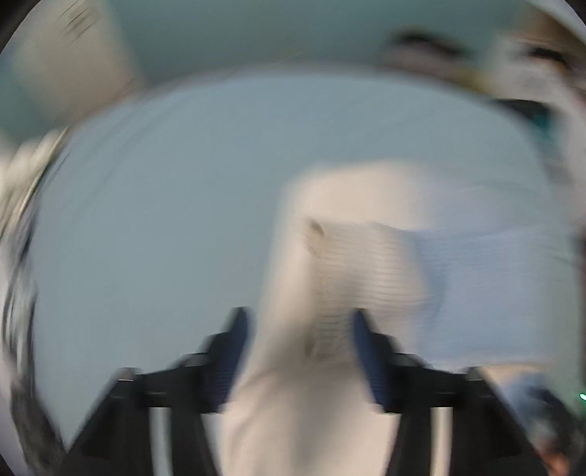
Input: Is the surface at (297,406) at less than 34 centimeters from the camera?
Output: yes
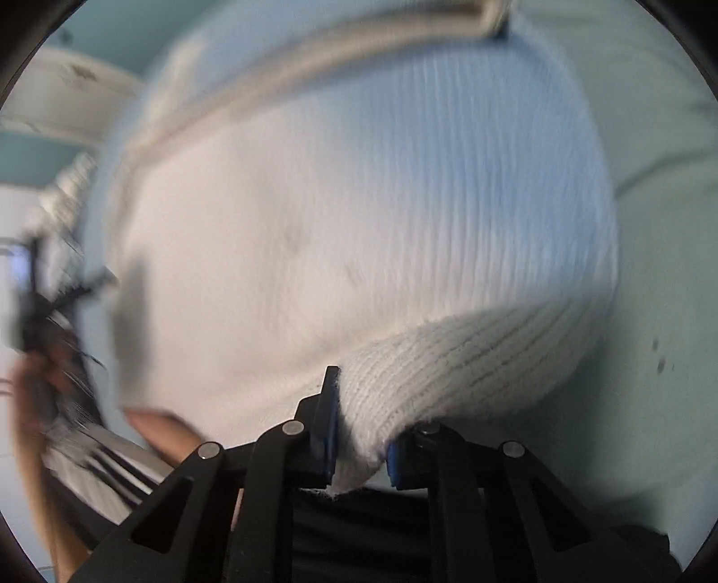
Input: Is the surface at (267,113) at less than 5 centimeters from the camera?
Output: no
